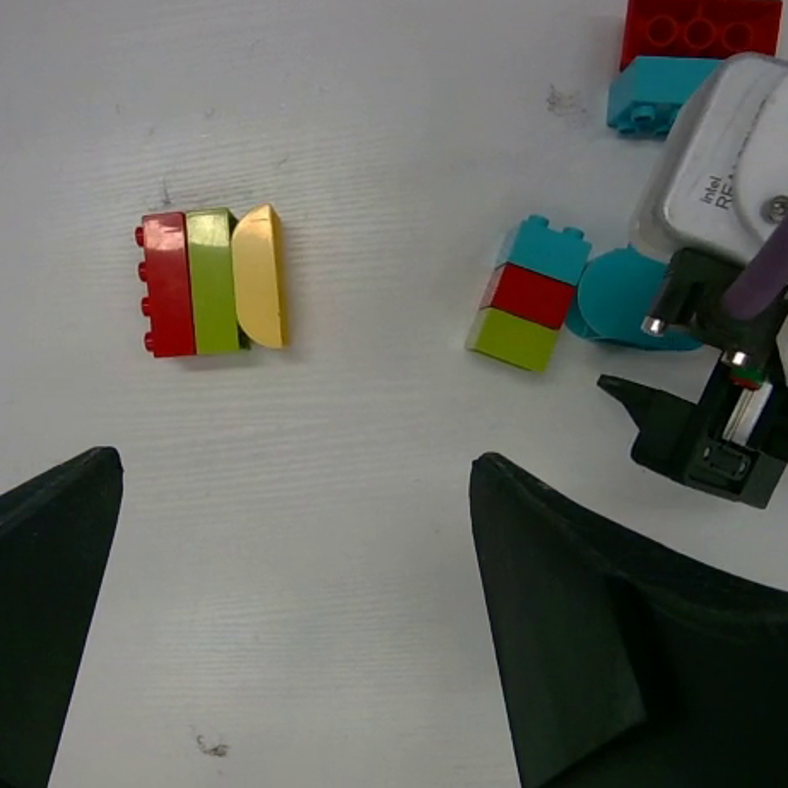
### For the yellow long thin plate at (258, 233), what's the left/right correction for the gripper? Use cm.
2.0 cm to the left

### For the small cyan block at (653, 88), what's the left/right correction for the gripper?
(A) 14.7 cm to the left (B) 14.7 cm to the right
(B)

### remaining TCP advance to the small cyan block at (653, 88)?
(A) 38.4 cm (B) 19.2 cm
(B)

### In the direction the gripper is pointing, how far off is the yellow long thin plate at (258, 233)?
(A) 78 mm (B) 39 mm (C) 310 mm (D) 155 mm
(D)

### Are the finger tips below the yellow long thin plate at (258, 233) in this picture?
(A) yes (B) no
(A)

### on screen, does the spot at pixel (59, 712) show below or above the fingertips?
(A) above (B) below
(B)

